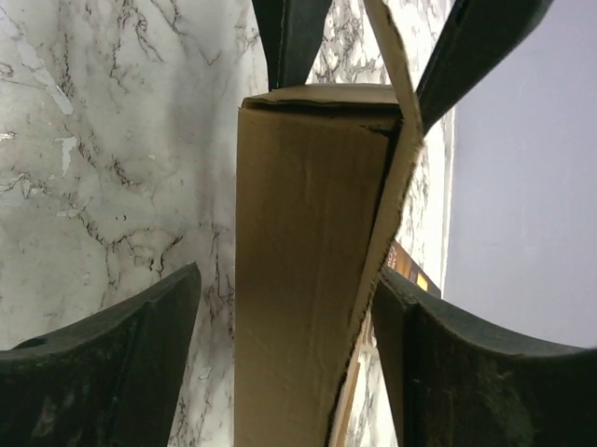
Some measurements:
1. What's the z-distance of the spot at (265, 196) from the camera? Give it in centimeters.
The spot at (265, 196) sits about 12.0cm away.
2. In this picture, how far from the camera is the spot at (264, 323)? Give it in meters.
About 0.137m.
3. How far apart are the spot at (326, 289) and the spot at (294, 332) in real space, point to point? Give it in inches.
Roughly 0.9in.
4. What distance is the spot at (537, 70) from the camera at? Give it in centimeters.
About 56.6cm.
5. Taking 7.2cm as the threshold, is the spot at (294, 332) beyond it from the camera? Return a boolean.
True
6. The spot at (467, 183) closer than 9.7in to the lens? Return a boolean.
False
